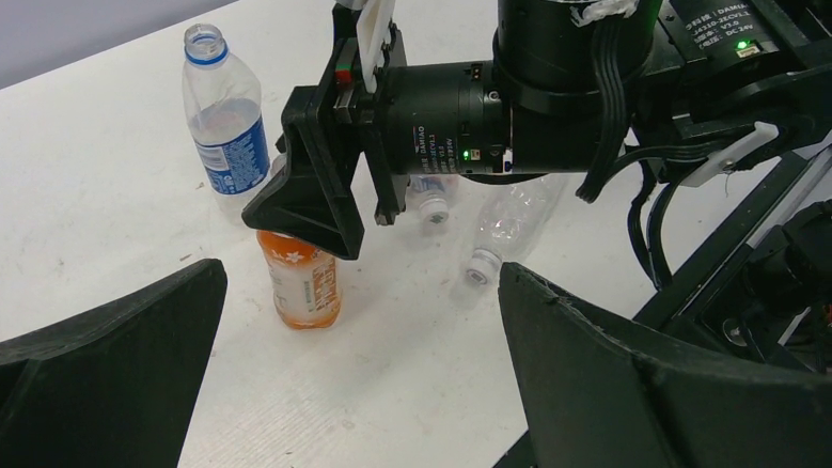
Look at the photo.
If you rotated this photo by 180 degrees, would the white cap located at (x=484, y=265) be the lower of the two, compared with the plain bottle located at (x=223, y=93)?
No
If you're looking at the orange bottle located at (x=301, y=265) in the image and want to look at the white cap located at (x=484, y=265) next, which way do you shift your gaze, left or right?
Right
Cropping slivers off the image's upper edge, which object is lost sooner, the white cap located at (x=484, y=265) or the plain bottle located at (x=223, y=93)?
The plain bottle
Putting the white cap located at (x=484, y=265) and the orange bottle located at (x=301, y=265) in a lunchbox without changing their sideways order in the image, on which side does the white cap located at (x=484, y=265) end up: left or right?
Right
